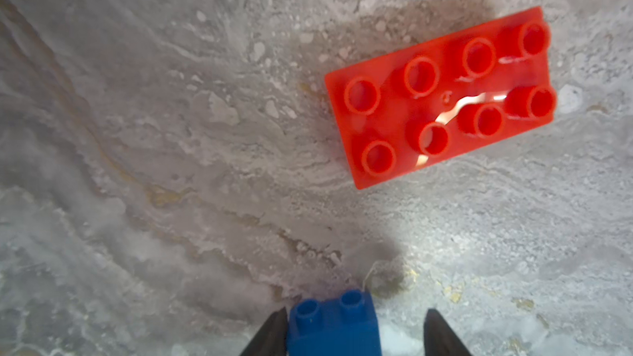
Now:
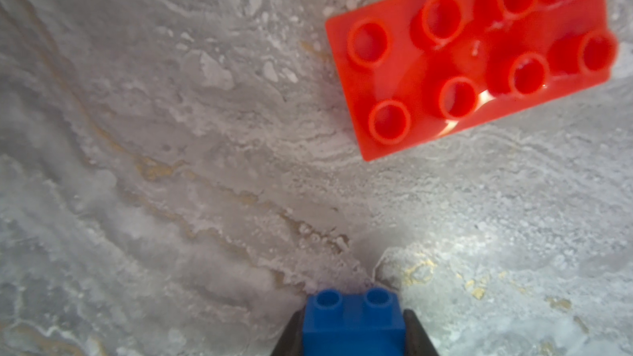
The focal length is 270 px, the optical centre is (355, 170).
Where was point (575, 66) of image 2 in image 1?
moved
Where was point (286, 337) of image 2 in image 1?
on the gripper
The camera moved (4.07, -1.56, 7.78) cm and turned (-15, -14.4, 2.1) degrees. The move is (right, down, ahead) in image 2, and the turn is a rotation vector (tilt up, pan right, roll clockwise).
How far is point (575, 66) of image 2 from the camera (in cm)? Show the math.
Same point in image 1: it moved, so can't triangulate
Estimated depth ≈ 6.1 cm
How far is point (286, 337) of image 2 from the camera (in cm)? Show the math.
Same point in image 1: it moves with the camera, so can't triangulate
Estimated depth ≈ 7.8 cm
